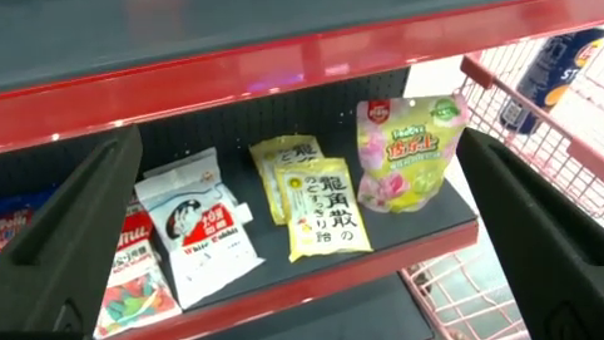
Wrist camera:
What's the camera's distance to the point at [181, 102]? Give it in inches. 12.0 in
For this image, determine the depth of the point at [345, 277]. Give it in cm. 66.2 cm
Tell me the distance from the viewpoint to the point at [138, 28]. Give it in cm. 32.0 cm
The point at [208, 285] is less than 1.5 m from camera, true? Yes
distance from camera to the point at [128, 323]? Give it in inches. 22.1 in
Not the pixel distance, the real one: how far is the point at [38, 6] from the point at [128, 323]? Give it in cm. 41.8 cm
